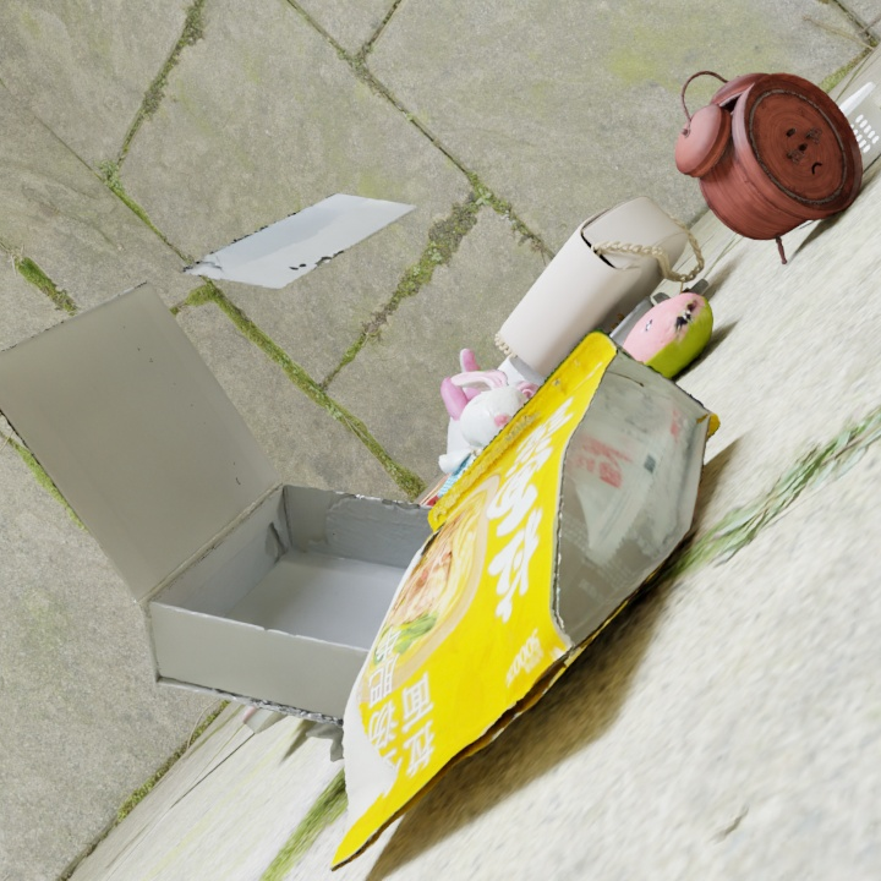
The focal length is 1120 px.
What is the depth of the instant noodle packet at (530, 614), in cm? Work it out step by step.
Edge pixels: (718, 426), (335, 853)
True size ≈ 25.1 cm
Apparent size = √((718 - 335)² + (853 - 426)²) = 574 px
Distance from the camera = focal length · true size / apparent size = 1120 · 25.1 / 574 = 49.0 cm
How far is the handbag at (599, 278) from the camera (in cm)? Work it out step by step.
Edge pixels: (498, 347), (680, 223)
True size ≈ 23.8 cm
Apparent size = √((680 - 498)² + (347 - 223)²) = 220 px
Distance from the camera = focal length · true size / apparent size = 1120 · 23.8 / 220 = 121.2 cm
